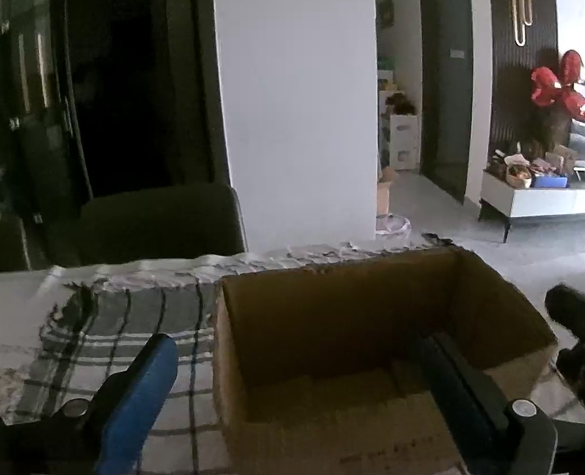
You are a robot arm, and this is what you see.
Work out whether the point at x=515, y=276 or the point at x=49, y=62 is the more distant one.
[A] the point at x=49, y=62
[B] the point at x=515, y=276
Answer: [B] the point at x=515, y=276
Find the distance between the point at x=76, y=143 and the camera.
[A] 0.82 m
[B] 0.52 m
[C] 2.03 m
[D] 1.29 m
Answer: [D] 1.29 m
How far does the point at x=266, y=297 lie from the point of view of this shot?
[A] 0.29 m
[B] 0.56 m
[C] 0.08 m
[D] 0.15 m
Answer: [A] 0.29 m
How far is the point at x=120, y=10 from me, looking through this camera?
[A] 0.54 m
[B] 1.12 m
Answer: [B] 1.12 m
